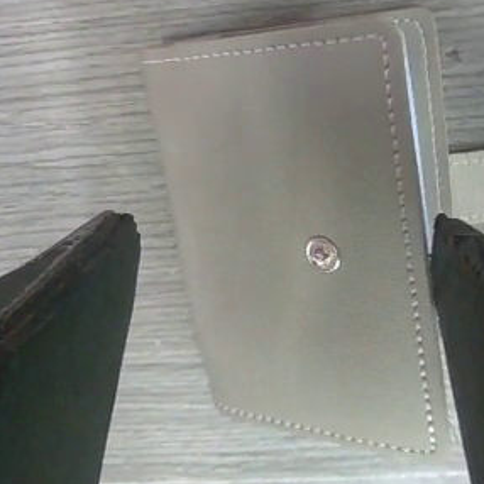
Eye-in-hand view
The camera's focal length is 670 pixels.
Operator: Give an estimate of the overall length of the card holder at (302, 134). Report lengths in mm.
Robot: 109mm
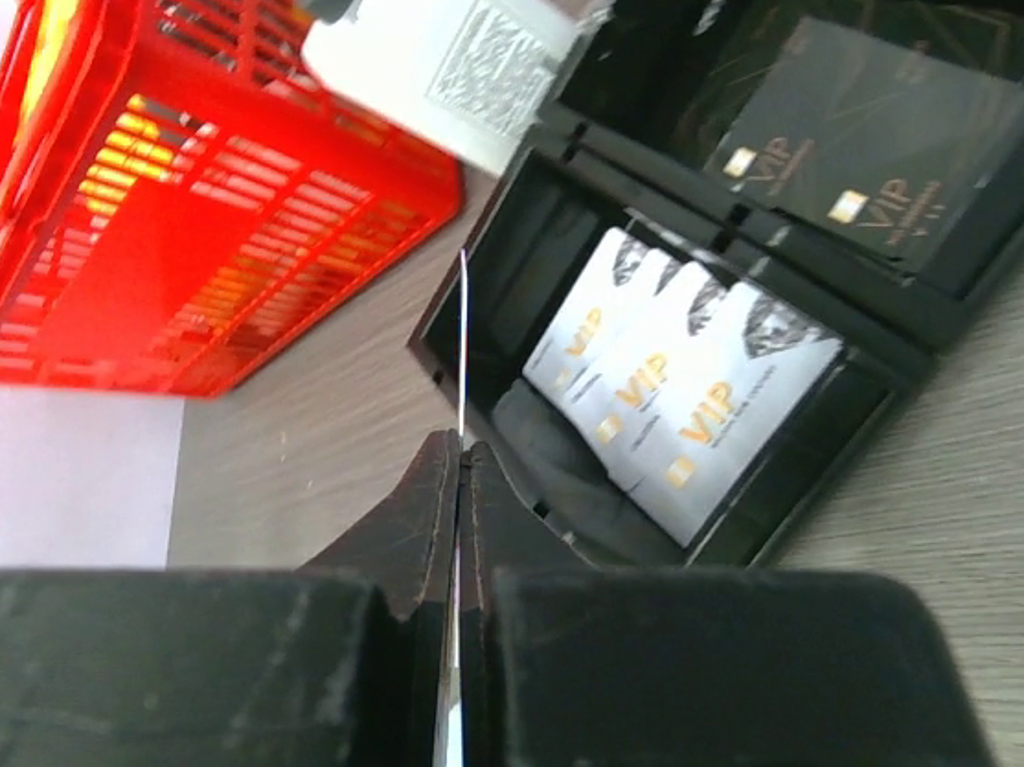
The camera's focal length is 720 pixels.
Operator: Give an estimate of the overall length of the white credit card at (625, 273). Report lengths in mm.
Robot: 85mm
